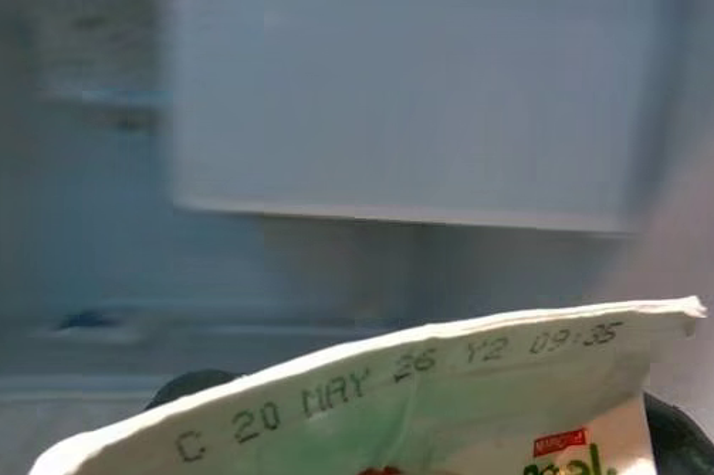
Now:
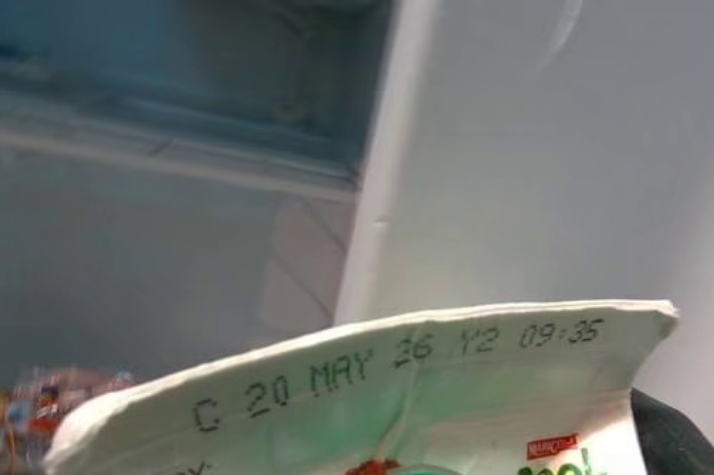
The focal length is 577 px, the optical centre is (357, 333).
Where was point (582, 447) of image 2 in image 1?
moved
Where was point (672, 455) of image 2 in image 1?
on the gripper
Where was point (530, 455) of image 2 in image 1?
moved
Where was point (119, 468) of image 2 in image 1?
on the gripper
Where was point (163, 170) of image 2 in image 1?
hidden
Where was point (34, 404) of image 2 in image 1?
out of view
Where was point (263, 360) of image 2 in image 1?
moved
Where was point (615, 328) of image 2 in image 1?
on the gripper
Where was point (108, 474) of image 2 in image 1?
on the gripper
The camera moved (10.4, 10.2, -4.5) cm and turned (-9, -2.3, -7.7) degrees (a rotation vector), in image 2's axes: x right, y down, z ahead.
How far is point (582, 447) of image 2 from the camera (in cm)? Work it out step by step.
In image 1: it moved, so can't triangulate
Depth ≈ 7.5 cm
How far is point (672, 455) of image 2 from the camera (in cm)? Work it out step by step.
In image 1: it moves with the camera, so can't triangulate
Depth ≈ 7.0 cm
